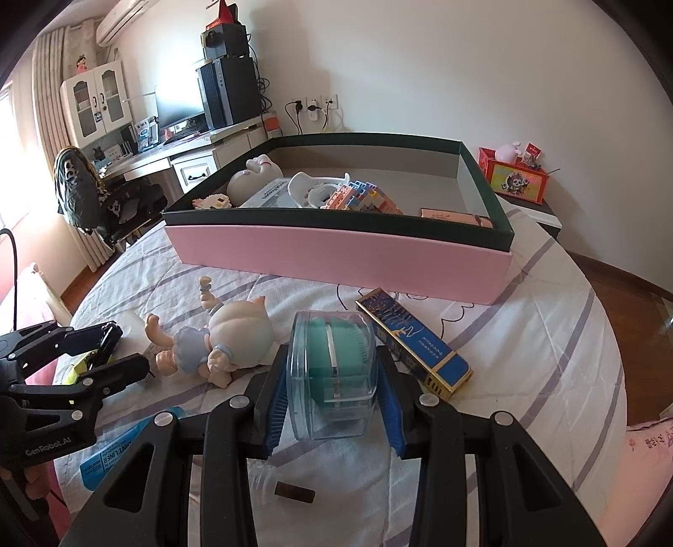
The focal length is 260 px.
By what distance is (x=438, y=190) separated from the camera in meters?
0.28

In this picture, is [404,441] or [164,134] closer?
[404,441]

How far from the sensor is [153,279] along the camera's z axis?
0.22 m

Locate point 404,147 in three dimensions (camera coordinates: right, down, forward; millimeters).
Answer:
(98, -190, 305)

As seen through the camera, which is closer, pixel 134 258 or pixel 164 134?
pixel 134 258

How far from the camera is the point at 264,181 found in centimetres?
26.9

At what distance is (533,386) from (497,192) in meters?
1.16

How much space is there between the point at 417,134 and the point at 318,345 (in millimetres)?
1333

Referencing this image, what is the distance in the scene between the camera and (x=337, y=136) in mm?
321

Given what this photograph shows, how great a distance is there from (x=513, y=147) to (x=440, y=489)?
130.1cm

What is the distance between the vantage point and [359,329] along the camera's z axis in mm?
108

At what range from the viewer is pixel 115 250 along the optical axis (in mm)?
1716

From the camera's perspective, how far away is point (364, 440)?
110 millimetres

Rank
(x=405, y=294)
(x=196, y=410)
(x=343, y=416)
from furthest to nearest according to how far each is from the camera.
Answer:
(x=405, y=294) → (x=196, y=410) → (x=343, y=416)

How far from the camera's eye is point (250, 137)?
42.43 inches

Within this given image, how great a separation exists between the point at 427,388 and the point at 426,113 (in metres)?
1.32

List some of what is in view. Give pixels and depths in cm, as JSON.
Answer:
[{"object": "doll", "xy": [236, 337], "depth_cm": 12.9}, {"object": "teal insert", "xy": [332, 379], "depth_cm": 9.3}]

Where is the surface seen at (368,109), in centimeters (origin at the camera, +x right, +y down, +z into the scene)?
(18.5, -89.5, 106.8)
